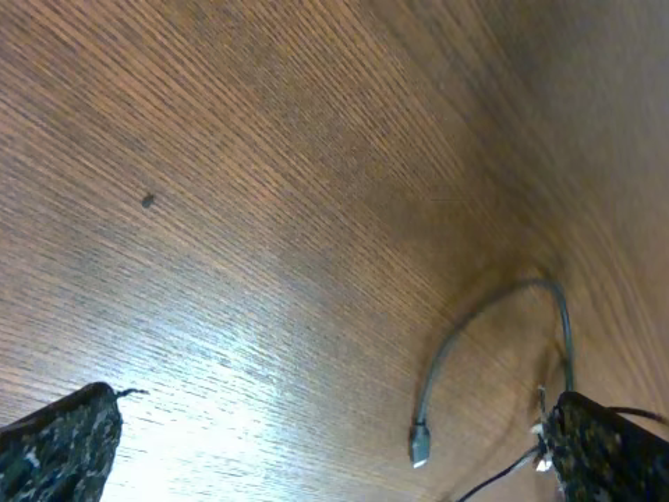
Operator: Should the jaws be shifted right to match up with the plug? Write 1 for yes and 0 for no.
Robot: 1
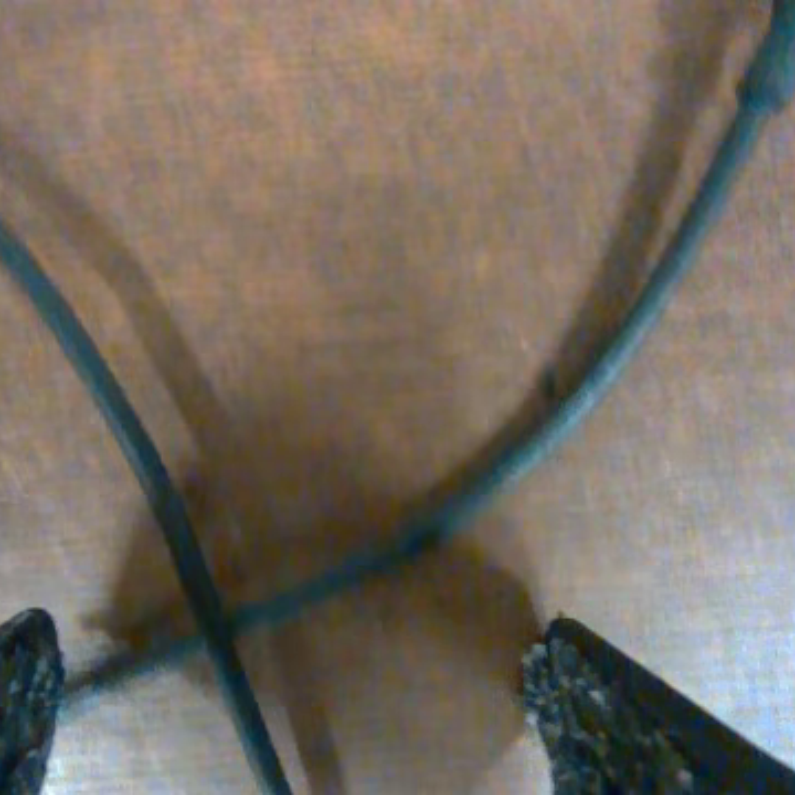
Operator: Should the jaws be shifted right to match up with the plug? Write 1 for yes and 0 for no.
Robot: 1
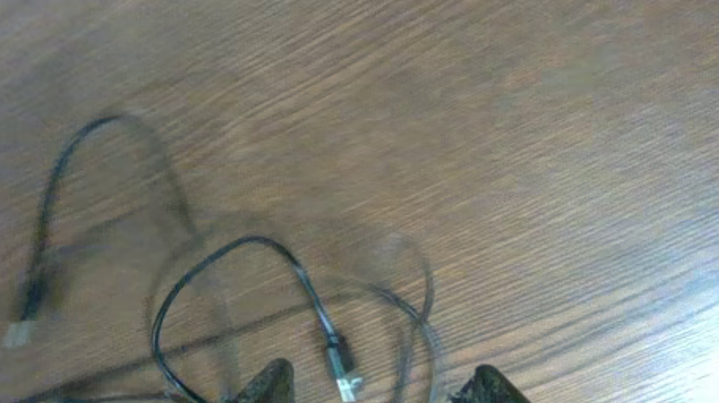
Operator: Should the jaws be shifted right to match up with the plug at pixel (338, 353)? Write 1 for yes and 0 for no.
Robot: 0
